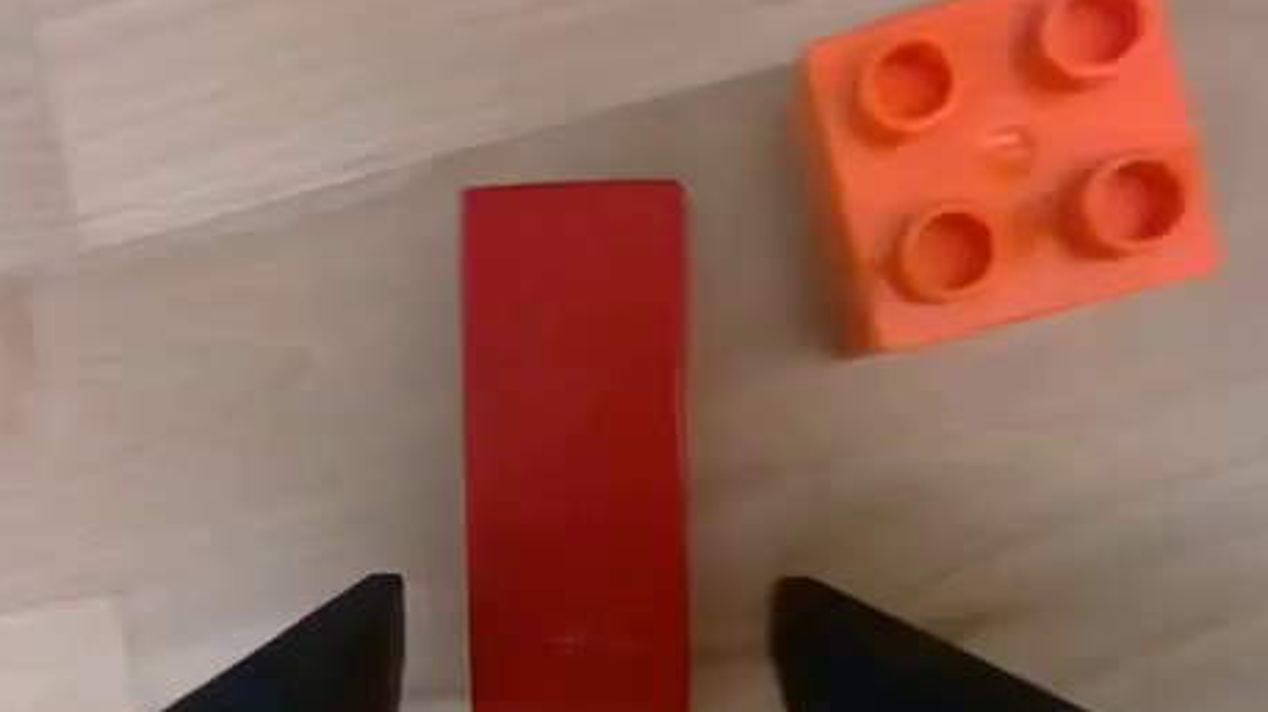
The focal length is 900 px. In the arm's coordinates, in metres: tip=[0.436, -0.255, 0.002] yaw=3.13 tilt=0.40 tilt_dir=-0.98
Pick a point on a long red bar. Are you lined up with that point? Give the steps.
Long red bar: at (577, 505)
Spot straight below the gripper: (610, 611)
Offset right in the image ≈ -0.001 m
Offset up in the image ≈ 0.015 m
Image right, in the arm's axes = (cos(yaw), sin(yaw)) = (cos(3.13), sin(3.13)) = (-1.000, 0.012)
Image up, in the arm's axes = (-sin(yaw), cos(yaw)) = (-0.012, -1.000)
Move = offset right × image right + offset up × image up = -0.001 × (-1.000, 0.012) + 0.015 × (-0.012, -1.000) = (0.001, -0.015) m
New position = tip + move = (0.436, -0.255) + (0.001, -0.015) = (0.437, -0.270) m
Distance to move = √(0.001² + (-0.015)²) = 0.015 m
Lined up (within 0.02 m)? 0.015 < 0.02, so yes
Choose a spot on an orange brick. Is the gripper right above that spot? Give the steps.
Orange brick: at (1006, 142)
Spot straight below the gripper: (610, 611)
Offset right in the image ≈ 0.039 m
Offset up in the image ≈ 0.048 m
Image right, in the arm's axes = (cos(yaw), sin(yaw)) = (cos(3.13), sin(3.13)) = (-1.000, 0.012)
Image up, in the arm's axes = (-sin(yaw), cos(yaw)) = (-0.012, -1.000)
Move = offset right × image right + offset up × image up = 0.039 × (-1.000, 0.012) + 0.048 × (-0.012, -1.000) = (-0.040, -0.048) m
New position = tip + move = (0.436, -0.255) + (-0.040, -0.048) = (0.396, -0.303) m
Distance to move = √((-0.040)² + (-0.048)²) = 0.062 m
Lined up (within 0.02 m)? 0.062 ≥ 0.02, so no
